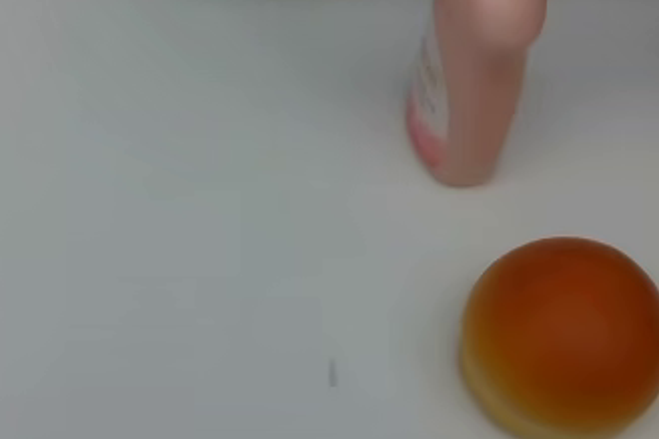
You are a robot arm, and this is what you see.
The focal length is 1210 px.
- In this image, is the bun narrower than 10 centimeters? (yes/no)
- Yes
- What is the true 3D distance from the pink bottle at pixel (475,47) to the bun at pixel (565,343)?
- 10.6 centimeters
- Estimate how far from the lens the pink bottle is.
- 42.0 centimeters
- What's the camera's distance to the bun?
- 38.5 centimeters
